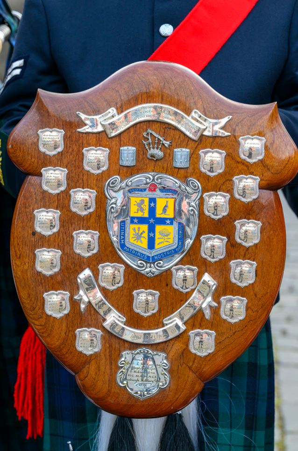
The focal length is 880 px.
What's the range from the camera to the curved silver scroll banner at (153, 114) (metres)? 1.32 metres.
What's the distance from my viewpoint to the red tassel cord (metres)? 1.69 metres.
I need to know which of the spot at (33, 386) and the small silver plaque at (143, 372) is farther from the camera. The spot at (33, 386).
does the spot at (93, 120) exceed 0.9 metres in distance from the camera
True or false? True.
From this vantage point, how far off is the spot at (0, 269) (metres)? 1.83 metres.
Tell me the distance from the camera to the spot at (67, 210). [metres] 1.34 metres.
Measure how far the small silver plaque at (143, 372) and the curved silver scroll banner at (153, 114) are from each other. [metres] 0.39 metres.
